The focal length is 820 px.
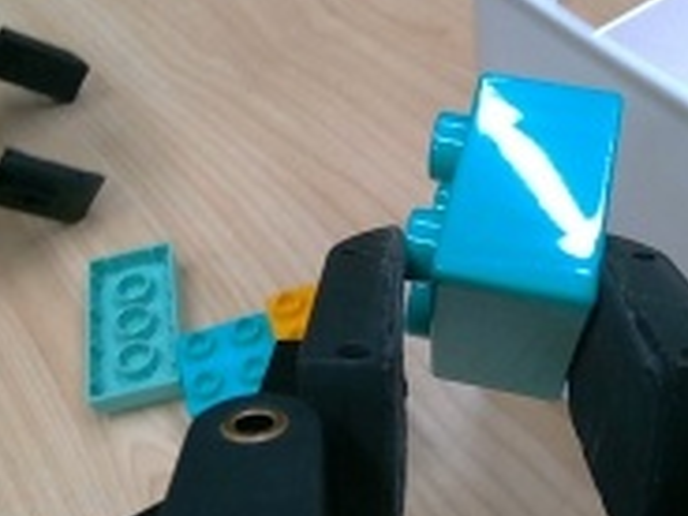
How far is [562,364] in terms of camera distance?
0.106 metres

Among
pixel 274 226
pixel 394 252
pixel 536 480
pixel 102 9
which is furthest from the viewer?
pixel 102 9

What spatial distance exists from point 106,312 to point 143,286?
1.6 cm

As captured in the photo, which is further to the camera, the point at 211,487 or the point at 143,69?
the point at 143,69

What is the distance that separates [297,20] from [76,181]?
6.09 inches

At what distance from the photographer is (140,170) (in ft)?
1.204

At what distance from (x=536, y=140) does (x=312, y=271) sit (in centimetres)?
21.6

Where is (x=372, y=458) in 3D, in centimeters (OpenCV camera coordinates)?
(0.3, 1.9, 7.8)

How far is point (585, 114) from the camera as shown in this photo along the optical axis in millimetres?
105

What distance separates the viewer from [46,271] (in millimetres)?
336

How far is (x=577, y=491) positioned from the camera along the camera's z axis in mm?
241

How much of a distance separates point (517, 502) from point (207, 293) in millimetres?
141

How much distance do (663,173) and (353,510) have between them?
98 mm

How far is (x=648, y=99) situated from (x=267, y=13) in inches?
12.83

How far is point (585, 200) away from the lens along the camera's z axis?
0.096 metres

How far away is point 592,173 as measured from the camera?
98 mm

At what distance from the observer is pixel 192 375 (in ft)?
0.869

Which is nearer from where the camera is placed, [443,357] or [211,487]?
[211,487]

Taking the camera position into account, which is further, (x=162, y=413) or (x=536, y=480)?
(x=162, y=413)

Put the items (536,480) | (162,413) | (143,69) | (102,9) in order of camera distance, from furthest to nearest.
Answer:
(102,9), (143,69), (162,413), (536,480)

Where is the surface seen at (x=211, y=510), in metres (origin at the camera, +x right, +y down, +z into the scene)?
(-0.010, 0.019, 0.062)

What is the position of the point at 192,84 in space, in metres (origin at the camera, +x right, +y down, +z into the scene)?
(-0.072, -0.084, 0.404)

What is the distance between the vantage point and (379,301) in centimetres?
8.6
